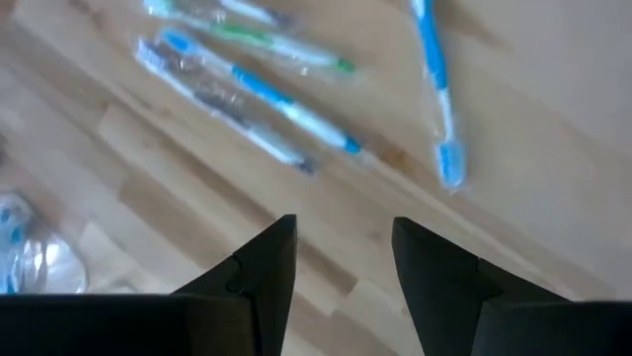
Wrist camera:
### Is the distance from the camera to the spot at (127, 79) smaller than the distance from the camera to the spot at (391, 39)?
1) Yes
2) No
2

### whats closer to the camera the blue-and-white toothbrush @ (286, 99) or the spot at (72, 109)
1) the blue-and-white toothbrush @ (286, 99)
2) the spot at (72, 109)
1

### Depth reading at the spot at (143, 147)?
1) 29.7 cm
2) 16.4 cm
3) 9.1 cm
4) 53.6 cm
1

